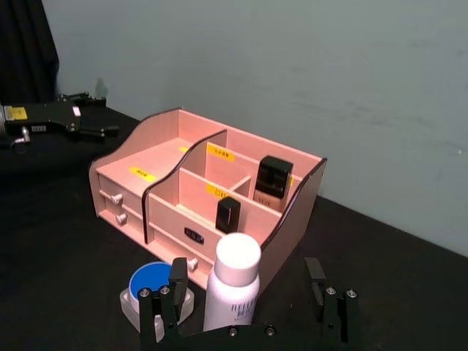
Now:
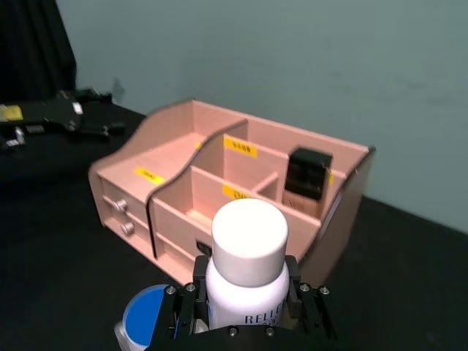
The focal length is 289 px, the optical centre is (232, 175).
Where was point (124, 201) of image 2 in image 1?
[120, 195]
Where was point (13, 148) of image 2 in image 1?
[16, 145]
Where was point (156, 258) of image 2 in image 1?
[147, 243]
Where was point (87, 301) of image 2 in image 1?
[89, 277]
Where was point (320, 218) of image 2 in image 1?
[281, 212]
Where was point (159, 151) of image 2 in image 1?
[149, 153]
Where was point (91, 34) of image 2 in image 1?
[76, 34]
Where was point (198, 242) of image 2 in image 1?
[186, 229]
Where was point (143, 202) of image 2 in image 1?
[140, 196]
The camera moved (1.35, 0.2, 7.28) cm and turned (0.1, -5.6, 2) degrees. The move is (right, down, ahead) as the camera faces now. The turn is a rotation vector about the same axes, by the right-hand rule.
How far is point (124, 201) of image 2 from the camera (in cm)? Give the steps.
In image 1: (120, 195)
Lens distortion: small
Without the rotation = (120, 195) rotated by (-0.1, 5.6, -2) degrees = (152, 198)
Parallax in x = 152 - 124 = 28 px
Pixels from centre = 152 - 232 = -80 px
Depth = (focal length * move right - pixels from centre * move ahead) / parallax = (289 * 1.35 - (-80) * 7.28) / 28 = (390.15 - (-582.4)) / 28 = 972.55 / 28 = 34.7 cm
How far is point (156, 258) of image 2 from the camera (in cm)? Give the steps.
In image 1: (147, 243)
Lens distortion: small
Without the rotation = (147, 243) rotated by (-0.1, 5.6, -2) degrees = (179, 244)
Parallax in x = 179 - 156 = 23 px
Pixels from centre = 179 - 232 = -53 px
Depth = (focal length * move right - pixels from centre * move ahead) / parallax = (289 * 1.35 - (-53) * 7.28) / 23 = (390.15 - (-385.84)) / 23 = 775.99 / 23 = 33.7 cm
